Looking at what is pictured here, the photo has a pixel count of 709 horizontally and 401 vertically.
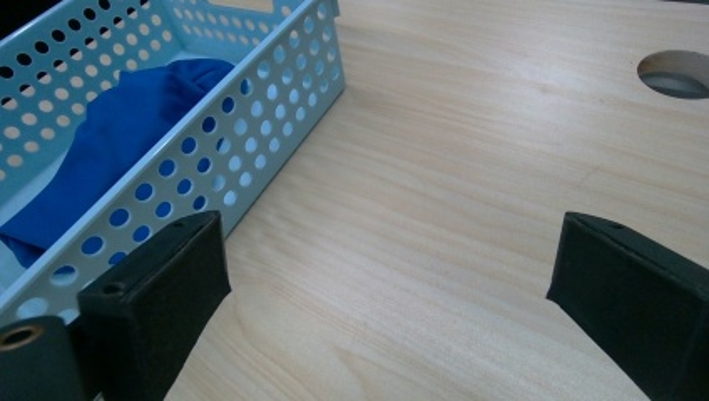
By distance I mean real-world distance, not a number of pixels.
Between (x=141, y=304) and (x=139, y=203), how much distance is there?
0.122 meters

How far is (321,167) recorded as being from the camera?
0.245 m

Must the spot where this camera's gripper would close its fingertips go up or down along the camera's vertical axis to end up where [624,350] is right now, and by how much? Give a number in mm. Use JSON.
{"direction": "down", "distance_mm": 24}

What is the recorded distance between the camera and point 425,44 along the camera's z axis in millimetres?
299

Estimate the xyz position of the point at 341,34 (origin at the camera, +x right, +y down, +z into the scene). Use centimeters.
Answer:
(-1.1, -15.1, 32.9)

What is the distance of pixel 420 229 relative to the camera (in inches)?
8.14

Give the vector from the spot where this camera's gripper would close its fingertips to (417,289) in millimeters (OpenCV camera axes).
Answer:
(24, 40, 76)

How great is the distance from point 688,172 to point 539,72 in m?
0.110

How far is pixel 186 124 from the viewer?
16.5 cm

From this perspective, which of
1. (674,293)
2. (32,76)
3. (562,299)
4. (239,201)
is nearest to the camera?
(674,293)

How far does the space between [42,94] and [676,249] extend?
1.386ft

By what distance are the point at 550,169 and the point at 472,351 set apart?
0.383 feet

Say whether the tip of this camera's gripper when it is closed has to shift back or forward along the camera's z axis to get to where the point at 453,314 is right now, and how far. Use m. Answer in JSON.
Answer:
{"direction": "forward", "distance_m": 0.066}

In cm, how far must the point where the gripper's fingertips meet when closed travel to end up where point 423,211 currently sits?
10.6

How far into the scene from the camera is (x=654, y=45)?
253mm

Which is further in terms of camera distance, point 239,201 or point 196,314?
point 239,201

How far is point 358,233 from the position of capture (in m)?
0.213

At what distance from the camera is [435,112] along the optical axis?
0.835 ft

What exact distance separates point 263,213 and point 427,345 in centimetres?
12.6

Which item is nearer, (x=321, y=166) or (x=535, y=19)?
(x=321, y=166)

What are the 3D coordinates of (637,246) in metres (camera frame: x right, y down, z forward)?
(0.057, 0.009, 0.072)

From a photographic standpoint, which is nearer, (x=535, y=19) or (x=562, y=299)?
(x=562, y=299)

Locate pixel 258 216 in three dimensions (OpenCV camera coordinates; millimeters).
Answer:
(-61, 10, 232)

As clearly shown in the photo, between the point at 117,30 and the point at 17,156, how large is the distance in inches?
5.02

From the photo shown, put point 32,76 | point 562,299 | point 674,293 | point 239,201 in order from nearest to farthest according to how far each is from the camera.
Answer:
point 674,293 < point 562,299 < point 239,201 < point 32,76

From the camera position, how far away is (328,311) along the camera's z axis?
191mm

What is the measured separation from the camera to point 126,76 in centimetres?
26.1
